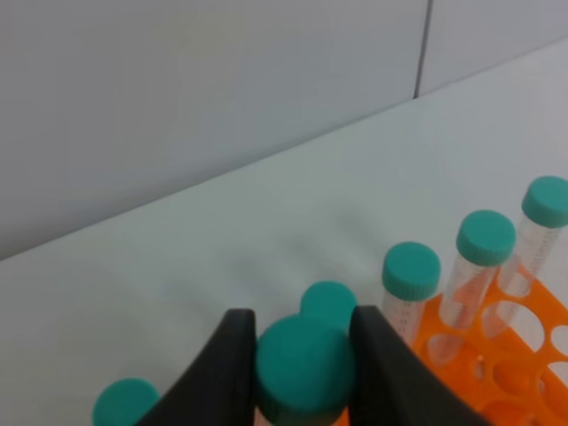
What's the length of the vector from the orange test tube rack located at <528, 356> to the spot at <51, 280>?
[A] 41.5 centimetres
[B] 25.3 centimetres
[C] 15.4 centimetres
[B] 25.3 centimetres
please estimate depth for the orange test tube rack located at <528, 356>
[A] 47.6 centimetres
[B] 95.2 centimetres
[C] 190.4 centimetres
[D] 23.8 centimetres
[D] 23.8 centimetres
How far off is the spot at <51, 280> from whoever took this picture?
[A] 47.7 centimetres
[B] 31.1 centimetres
[B] 31.1 centimetres
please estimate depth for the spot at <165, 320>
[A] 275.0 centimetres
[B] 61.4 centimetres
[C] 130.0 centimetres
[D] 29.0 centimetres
[D] 29.0 centimetres
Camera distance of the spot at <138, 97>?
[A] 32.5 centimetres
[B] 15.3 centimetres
[A] 32.5 centimetres
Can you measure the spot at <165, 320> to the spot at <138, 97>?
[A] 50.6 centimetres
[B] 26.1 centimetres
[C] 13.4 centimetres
[C] 13.4 centimetres
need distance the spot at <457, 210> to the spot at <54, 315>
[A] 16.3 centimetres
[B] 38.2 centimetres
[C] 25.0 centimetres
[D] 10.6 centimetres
[C] 25.0 centimetres
